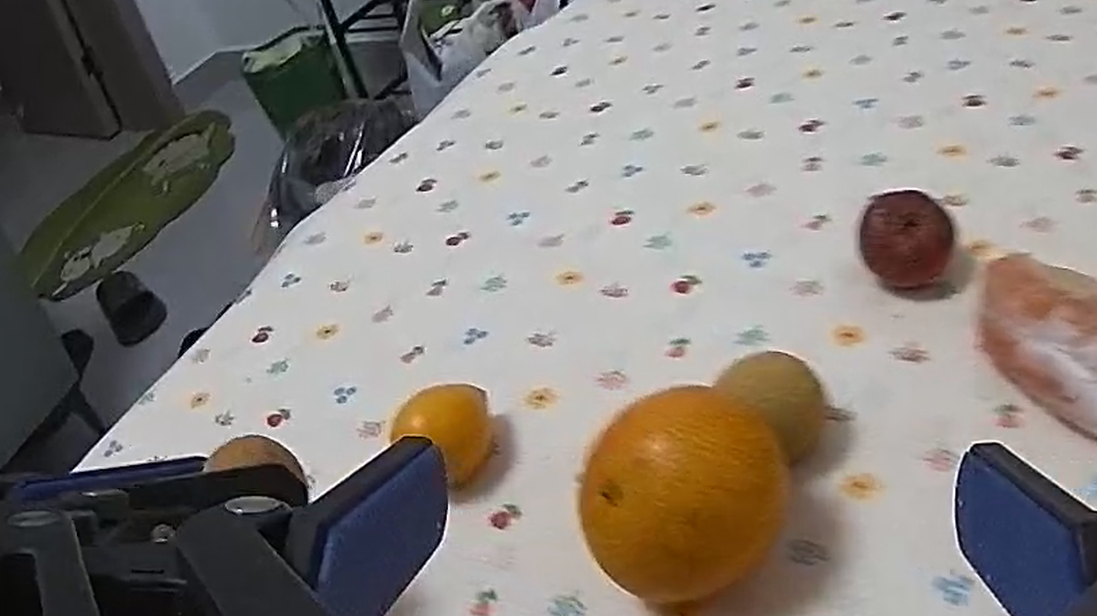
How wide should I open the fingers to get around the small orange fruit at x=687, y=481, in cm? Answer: Just about 4.2 cm.
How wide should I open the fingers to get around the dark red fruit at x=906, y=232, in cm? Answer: Just about 2.5 cm.
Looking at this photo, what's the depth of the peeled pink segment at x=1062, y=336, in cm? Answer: 20.9 cm or so.
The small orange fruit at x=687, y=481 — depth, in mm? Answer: I'd estimate 181 mm.
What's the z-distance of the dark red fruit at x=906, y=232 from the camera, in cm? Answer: The dark red fruit at x=906, y=232 sits about 25.5 cm away.
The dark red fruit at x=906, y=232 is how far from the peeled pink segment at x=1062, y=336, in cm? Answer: They're about 5.8 cm apart.
